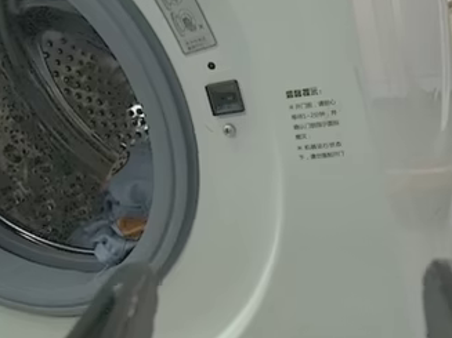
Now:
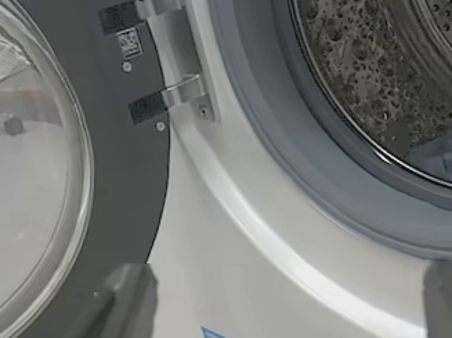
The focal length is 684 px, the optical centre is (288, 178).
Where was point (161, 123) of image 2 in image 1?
out of view
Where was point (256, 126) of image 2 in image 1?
out of view
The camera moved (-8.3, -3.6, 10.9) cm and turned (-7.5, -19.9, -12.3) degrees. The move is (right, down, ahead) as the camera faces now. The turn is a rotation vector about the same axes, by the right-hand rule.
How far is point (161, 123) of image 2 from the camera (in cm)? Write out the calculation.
Same point in image 1: out of view, so can't triangulate
Estimated depth ≈ 53.6 cm
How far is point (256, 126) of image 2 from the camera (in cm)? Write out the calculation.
Same point in image 1: out of view, so can't triangulate
Estimated depth ≈ 52.4 cm
